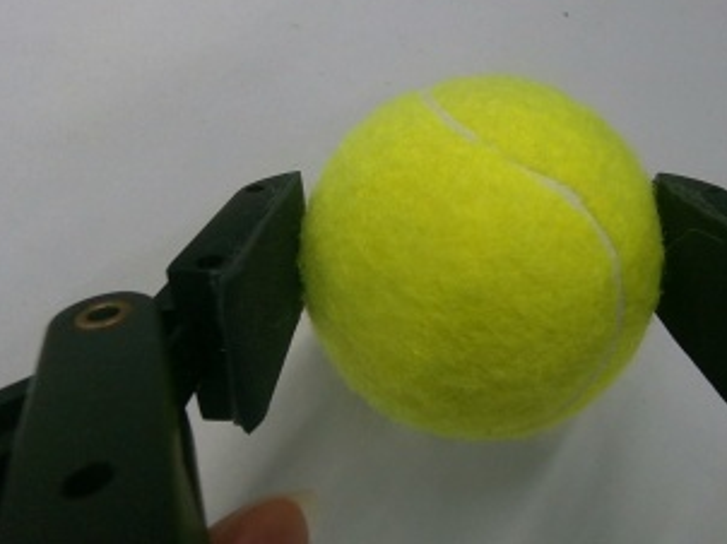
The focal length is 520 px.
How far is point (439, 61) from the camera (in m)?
0.185
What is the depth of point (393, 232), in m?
0.084
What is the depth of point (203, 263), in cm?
7.7
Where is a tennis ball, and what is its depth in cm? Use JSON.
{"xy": [480, 261], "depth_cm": 8.0}
